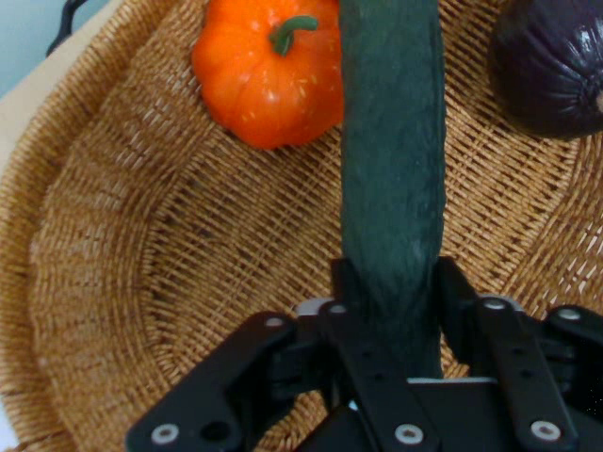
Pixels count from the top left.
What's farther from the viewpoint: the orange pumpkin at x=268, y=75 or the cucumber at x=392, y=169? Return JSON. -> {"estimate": "orange pumpkin"}
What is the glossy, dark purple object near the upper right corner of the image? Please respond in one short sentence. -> It is an eggplant.
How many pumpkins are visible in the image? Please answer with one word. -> One
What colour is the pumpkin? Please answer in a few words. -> Bright orange
